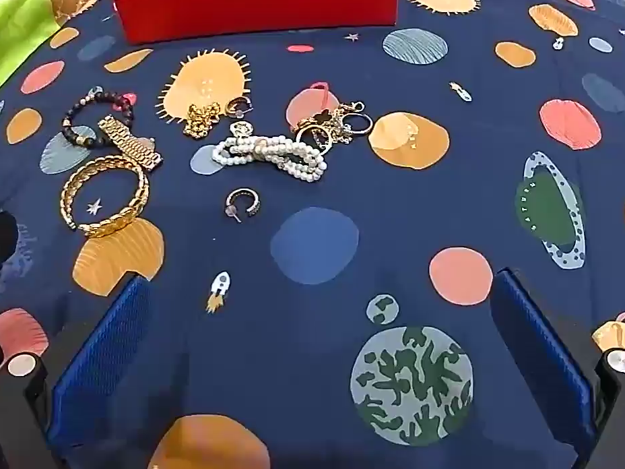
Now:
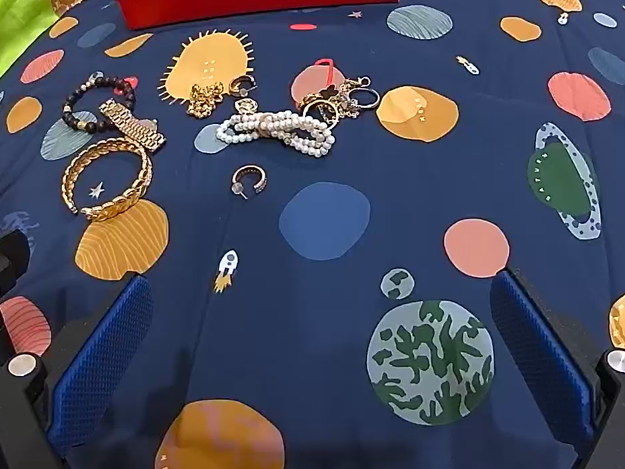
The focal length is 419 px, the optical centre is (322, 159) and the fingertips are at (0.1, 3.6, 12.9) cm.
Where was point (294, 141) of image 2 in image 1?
[288, 165]
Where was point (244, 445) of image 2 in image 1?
[232, 458]
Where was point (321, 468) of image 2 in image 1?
out of view
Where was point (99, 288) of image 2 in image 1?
[97, 300]
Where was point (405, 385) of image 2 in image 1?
[387, 406]
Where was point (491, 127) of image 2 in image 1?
[481, 156]
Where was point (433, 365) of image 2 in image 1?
[414, 388]
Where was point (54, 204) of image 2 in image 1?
[53, 219]
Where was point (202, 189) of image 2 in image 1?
[197, 210]
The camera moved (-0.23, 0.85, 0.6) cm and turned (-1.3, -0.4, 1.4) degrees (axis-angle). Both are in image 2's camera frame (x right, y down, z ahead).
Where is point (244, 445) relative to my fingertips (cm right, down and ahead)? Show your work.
Same point in image 1: (232, 458)
Lens distortion: too large to triangulate
Estimated depth ≈ 12.8 cm
Right of the camera ≈ -2.9 cm
Down from the camera ≈ 10.7 cm
From the fingertips = (right, down, depth) - fingertips = (-2.9, 10.7, 12.8) - (0.1, 3.6, 12.9) = (-3.0, 7.1, -0.1) cm
Would closing now pinch that exact spot? no
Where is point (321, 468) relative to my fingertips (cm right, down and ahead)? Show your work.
Same point in image 1: out of view, so can't triangulate
Estimated depth ≈ 12.1 cm
Right of the camera ≈ -0.1 cm
Down from the camera ≈ 11.2 cm
From the fingertips = (right, down, depth) - fingertips = (-0.1, 11.2, 12.1) - (0.1, 3.6, 12.9) = (-0.2, 7.6, -0.8) cm
Would closing now pinch that exact spot? no
